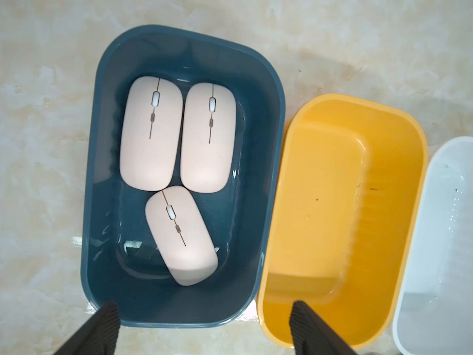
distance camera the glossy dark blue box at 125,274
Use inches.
About 10 in

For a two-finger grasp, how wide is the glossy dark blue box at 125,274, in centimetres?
About 16 cm

